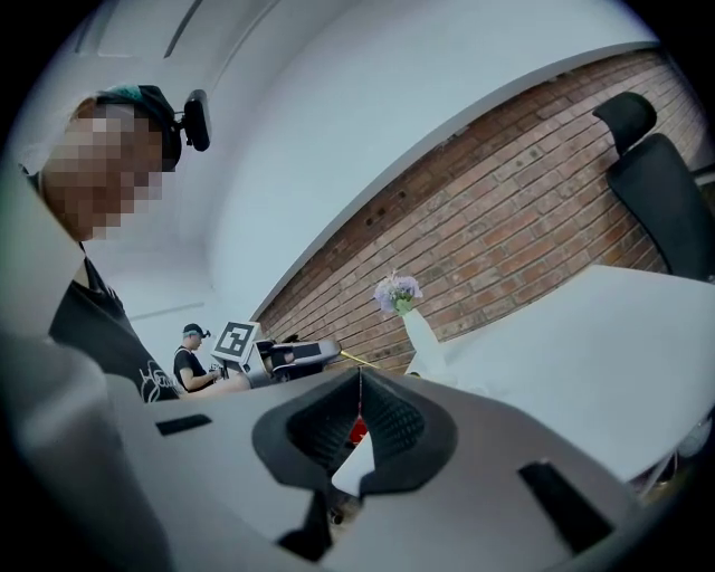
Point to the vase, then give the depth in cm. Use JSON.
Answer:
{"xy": [419, 335], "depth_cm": 48.1}

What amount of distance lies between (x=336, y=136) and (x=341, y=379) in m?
0.93

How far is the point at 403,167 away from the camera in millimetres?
575

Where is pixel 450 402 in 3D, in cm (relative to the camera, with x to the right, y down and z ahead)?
(4.1, 5.3, 6.1)

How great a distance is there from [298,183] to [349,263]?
1.691 feet

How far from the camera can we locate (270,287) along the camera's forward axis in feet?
3.58

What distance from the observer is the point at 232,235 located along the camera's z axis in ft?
4.54

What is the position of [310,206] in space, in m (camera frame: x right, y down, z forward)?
(-0.244, -0.396, 0.780)

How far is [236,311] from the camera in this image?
5.310 feet

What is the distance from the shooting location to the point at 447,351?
56.9 cm

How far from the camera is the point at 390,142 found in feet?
1.70

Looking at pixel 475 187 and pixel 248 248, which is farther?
pixel 248 248

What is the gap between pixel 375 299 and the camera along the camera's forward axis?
0.82 m

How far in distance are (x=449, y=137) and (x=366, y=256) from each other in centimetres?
64.5

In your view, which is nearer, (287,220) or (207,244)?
(287,220)

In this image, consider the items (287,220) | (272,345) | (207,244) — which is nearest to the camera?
(272,345)

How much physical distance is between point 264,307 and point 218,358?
129.0 cm

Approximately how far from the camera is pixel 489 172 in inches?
18.39
